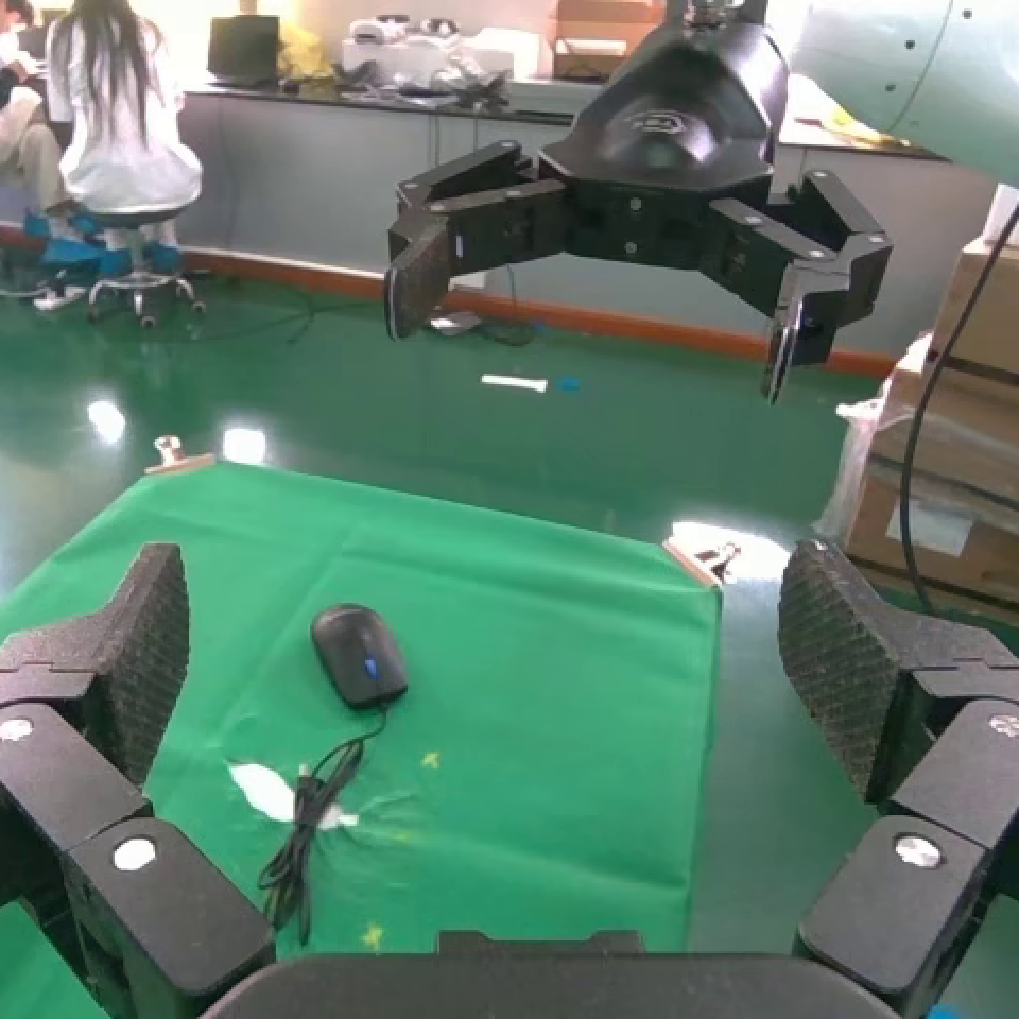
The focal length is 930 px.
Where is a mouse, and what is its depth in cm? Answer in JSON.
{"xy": [357, 650], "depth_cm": 75.0}
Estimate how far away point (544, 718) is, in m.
0.736
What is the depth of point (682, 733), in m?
0.729
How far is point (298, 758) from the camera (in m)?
0.687
